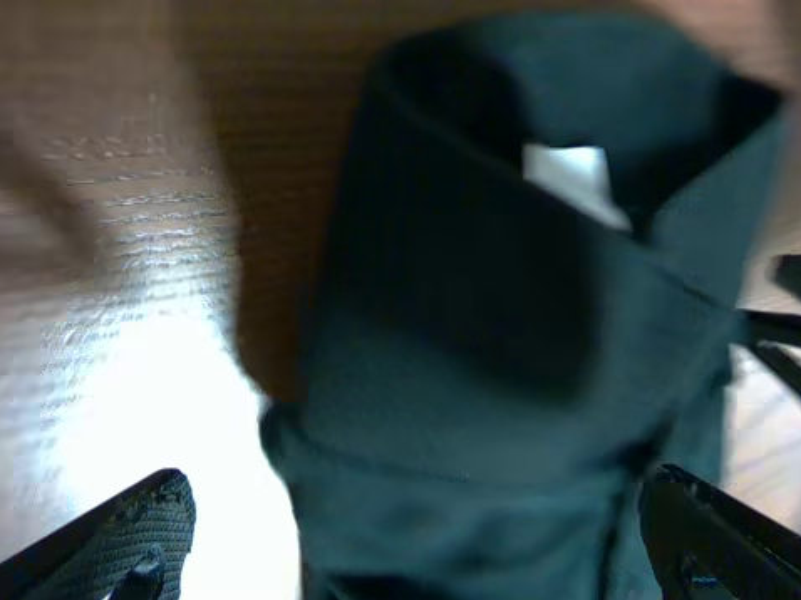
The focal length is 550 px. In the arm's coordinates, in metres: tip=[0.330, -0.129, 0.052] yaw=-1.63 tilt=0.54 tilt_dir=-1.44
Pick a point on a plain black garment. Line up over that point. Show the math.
Plain black garment: pixel (421, 438)
Where the gripper would land: (336, 401)
Offset right in the image: about 0.018 m
Offset up in the image: about -0.010 m
Image right, in the arm's axes = (cos(yaw), sin(yaw)) = (cos(-1.63), sin(-1.63)) = (-0.059, -0.998)
Image up, in the arm's axes = (-sin(yaw), cos(yaw)) = (0.998, -0.059)
Move = offset right * image right + offset up * image up = 0.018 * (-0.059, -0.998) + (-0.010) * (0.998, -0.059) = (-0.011, -0.017) m
Target = tip + move = (0.330, -0.129) + (-0.011, -0.017) = (0.319, -0.146) m
Length of the move = sqrt((-0.011)^2 + (-0.017)^2) = 0.02025 m
Lined up already (within 0.02 m)? 0.02025 >= 0.02, so no
